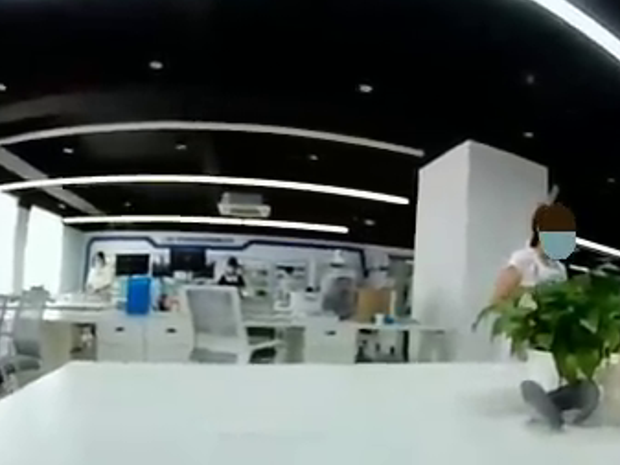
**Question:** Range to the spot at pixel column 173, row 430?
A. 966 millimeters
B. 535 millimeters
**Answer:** B

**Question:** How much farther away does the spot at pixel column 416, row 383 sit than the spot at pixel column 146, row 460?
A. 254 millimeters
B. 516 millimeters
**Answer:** B

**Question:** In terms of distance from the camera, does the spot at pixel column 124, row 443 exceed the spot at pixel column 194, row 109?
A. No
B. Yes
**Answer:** A

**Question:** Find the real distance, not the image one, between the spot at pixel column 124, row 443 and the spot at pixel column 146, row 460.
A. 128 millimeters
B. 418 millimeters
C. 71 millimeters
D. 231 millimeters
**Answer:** C

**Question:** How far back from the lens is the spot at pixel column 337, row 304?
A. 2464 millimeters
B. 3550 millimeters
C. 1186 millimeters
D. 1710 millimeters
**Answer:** B

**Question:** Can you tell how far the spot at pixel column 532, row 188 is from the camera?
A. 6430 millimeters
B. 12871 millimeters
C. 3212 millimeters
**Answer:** C

